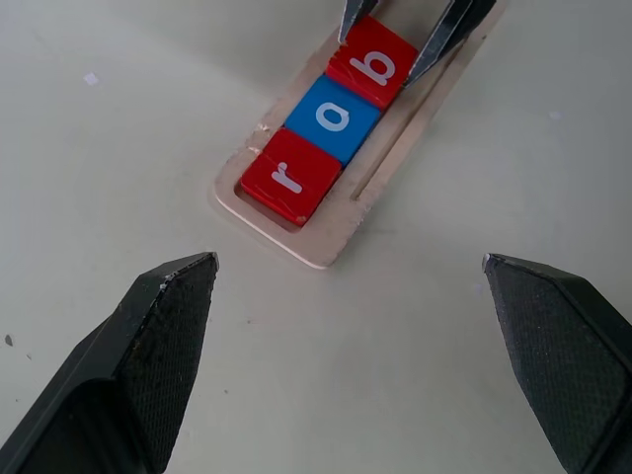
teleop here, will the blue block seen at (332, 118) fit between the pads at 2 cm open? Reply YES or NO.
NO
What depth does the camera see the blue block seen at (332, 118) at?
6 in
